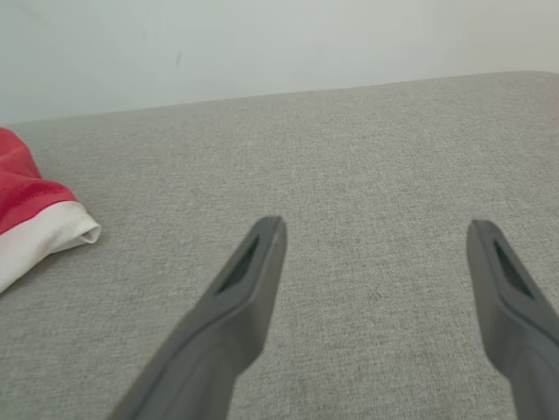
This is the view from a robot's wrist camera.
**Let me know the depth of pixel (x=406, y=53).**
~23.0 inches

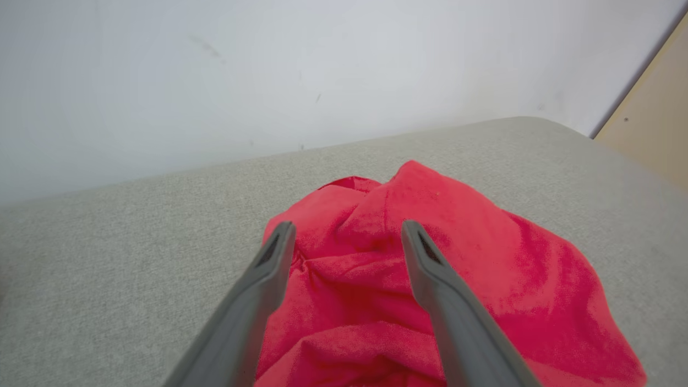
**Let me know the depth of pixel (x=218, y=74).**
~13.4 inches

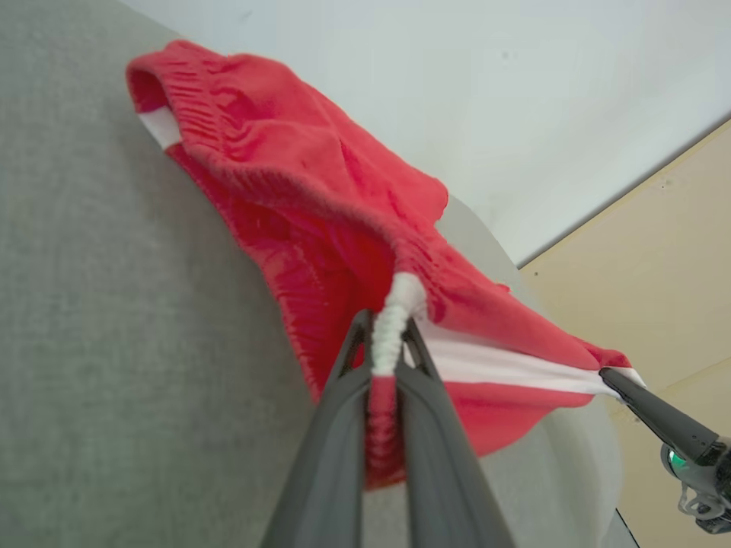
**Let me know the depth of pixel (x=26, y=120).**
~5.2 inches

